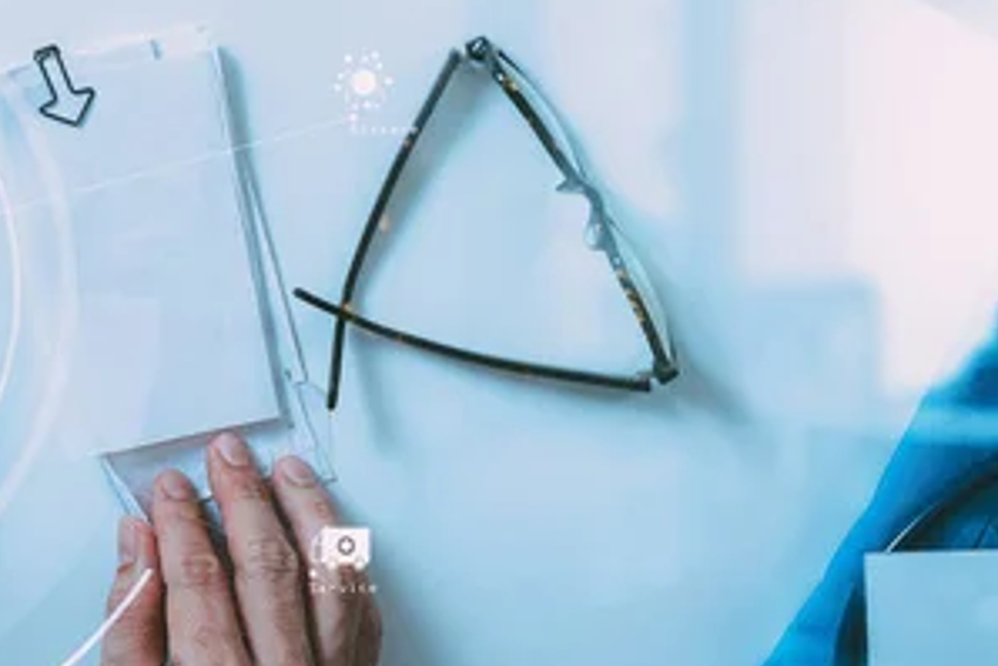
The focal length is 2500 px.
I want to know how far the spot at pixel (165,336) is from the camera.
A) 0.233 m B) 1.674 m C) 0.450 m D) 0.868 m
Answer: D
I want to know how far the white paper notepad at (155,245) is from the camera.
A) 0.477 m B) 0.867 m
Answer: B
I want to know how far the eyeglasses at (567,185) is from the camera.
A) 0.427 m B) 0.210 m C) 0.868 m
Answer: C
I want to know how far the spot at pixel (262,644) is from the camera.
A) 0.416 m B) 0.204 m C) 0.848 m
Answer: C
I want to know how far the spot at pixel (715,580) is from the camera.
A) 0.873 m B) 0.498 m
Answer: A
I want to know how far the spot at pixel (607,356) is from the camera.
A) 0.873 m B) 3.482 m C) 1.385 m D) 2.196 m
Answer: A
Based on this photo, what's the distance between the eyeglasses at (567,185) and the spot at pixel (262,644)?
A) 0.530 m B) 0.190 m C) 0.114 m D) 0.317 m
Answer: B
